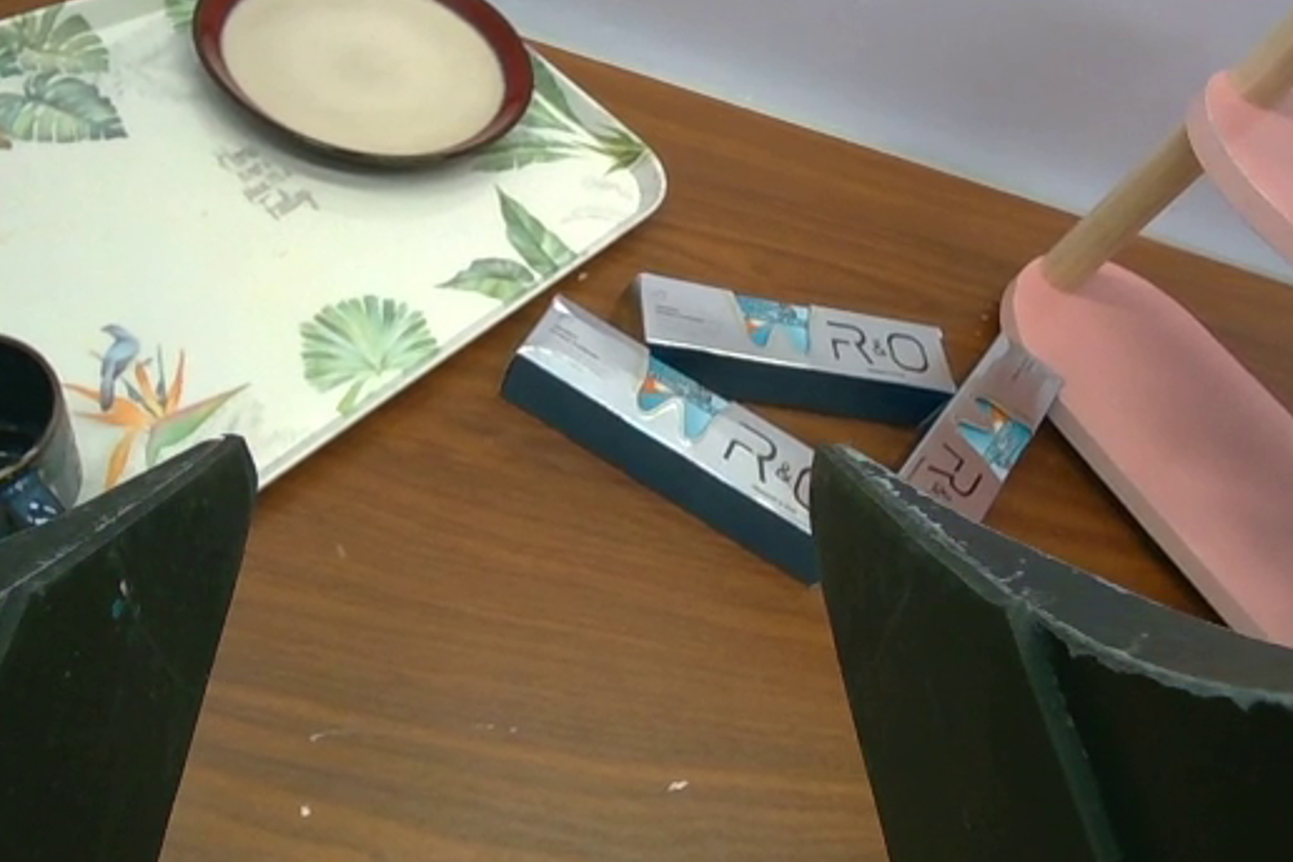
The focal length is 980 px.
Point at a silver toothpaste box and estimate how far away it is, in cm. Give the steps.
Position in the image: (730, 467)
Edge pixels: (653, 488), (711, 394)
Apparent span = √((711 - 653)² + (488 - 394)²) = 110 px
Physical span ≈ 5.5 cm
Depth = focal length · physical span / apparent span = 980 · 5.5 / 110 = 49.0 cm
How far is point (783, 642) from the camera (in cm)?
46.3
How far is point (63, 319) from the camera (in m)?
0.45
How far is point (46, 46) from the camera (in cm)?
54.1
